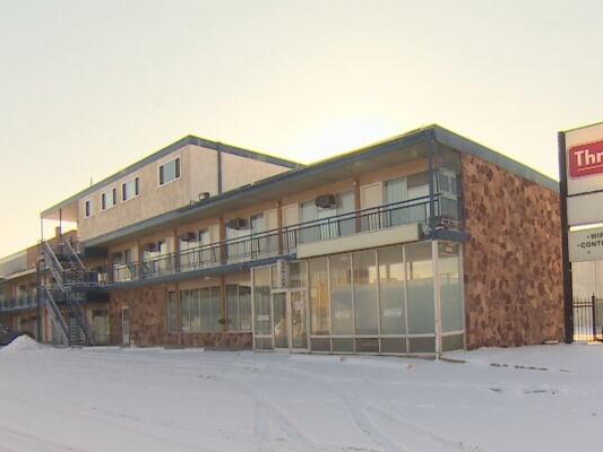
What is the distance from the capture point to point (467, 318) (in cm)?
1626

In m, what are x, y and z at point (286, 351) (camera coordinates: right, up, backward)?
(-0.46, -3.98, -19.95)

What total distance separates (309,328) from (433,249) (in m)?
5.36

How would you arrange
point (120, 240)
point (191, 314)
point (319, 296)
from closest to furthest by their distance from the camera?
point (319, 296) < point (191, 314) < point (120, 240)

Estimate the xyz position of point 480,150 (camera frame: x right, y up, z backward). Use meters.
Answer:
(5.07, 2.13, -17.72)

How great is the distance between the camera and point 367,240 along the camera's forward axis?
16870 mm

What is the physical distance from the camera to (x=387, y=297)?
16.7 meters

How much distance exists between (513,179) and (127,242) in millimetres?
20586

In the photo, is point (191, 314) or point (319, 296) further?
point (191, 314)

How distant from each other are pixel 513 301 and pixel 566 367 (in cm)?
589

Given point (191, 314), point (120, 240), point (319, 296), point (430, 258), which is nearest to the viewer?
point (430, 258)

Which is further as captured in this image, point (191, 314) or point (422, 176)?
point (191, 314)

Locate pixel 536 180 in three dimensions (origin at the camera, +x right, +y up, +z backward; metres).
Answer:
(7.80, 1.52, -20.63)

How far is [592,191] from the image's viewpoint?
672 inches

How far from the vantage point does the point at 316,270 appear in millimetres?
19037

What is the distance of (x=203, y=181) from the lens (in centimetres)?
2763

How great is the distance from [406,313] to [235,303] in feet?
31.3

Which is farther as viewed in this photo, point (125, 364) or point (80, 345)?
point (80, 345)

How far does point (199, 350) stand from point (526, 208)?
12874mm

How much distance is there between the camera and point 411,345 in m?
16.0

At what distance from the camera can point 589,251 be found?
55.9 ft

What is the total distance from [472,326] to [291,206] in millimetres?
8075

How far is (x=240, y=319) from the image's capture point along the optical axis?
23827mm
